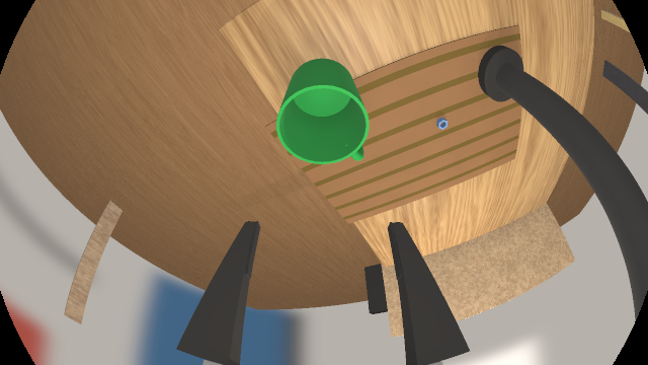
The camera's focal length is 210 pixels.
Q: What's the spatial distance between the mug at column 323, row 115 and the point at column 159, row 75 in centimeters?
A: distance from the mug at column 323, row 115 to the point at column 159, row 75 is roughly 112.5 centimeters
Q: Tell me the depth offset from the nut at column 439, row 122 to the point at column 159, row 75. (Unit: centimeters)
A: The depth of the point at column 159, row 75 minus the depth of the nut at column 439, row 122 comes out to 51.1 centimeters.
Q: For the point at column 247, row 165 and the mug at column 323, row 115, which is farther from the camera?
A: Of the point at column 247, row 165 and the mug at column 323, row 115, the more distant from the viewpoint is the point at column 247, row 165.
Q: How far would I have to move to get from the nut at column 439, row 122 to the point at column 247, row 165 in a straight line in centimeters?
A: Straight-line distance, the nut at column 439, row 122 to the point at column 247, row 165: 120.2 centimeters.
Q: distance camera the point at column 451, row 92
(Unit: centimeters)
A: The point at column 451, row 92 appears at a camera distance of 25.4 centimeters.
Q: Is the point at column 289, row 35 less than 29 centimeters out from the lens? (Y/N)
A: Y
